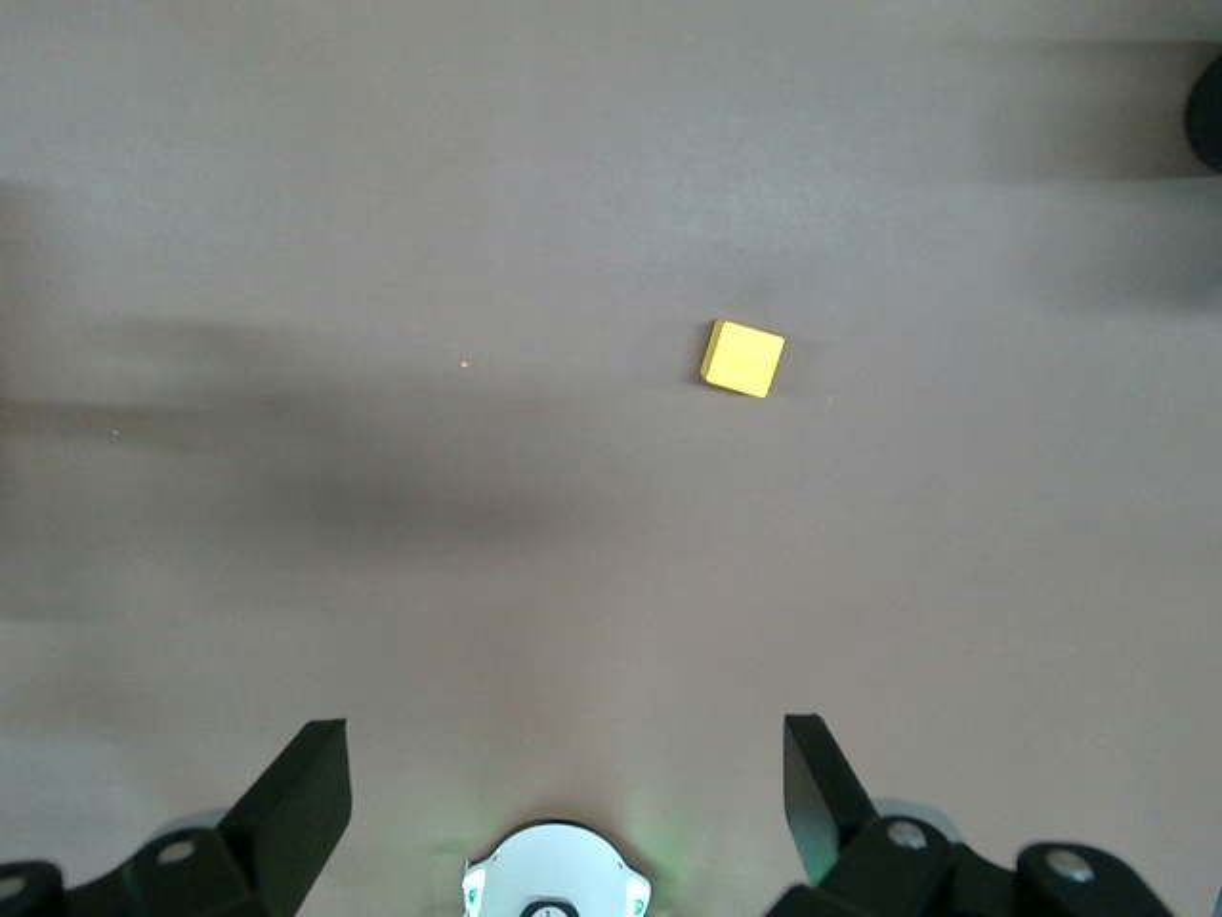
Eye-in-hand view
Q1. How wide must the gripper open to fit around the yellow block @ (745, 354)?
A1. about 5.5 cm

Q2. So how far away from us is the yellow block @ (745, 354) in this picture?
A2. about 57.6 cm

